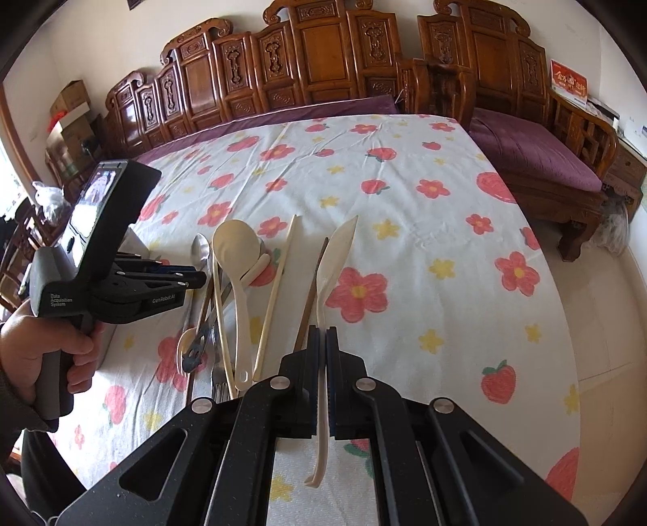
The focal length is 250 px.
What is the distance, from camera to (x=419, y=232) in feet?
0.82

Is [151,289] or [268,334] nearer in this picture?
[151,289]

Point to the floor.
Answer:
(607, 323)

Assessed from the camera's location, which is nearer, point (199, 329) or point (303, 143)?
point (199, 329)

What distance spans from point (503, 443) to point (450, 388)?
2.71 inches

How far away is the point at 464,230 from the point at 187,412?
0.28m

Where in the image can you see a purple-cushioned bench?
(533,158)

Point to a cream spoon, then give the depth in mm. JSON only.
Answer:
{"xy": [337, 252], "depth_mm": 173}

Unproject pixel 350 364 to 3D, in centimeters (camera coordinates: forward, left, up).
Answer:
(9.3, -1.1, -3.6)

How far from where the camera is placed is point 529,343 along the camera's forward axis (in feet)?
0.51

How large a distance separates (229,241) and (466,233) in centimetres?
25.4

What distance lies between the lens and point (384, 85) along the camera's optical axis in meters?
0.87

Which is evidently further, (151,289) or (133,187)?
(151,289)

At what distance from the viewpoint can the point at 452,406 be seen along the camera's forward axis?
0.206ft

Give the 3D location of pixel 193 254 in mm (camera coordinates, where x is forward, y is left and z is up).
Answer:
(282, 160, 23)

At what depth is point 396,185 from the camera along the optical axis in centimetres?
30.6

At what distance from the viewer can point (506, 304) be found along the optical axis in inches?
7.17

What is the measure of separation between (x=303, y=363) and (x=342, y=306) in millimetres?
123

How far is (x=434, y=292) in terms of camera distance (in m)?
0.20

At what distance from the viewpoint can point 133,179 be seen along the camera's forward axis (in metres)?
0.11
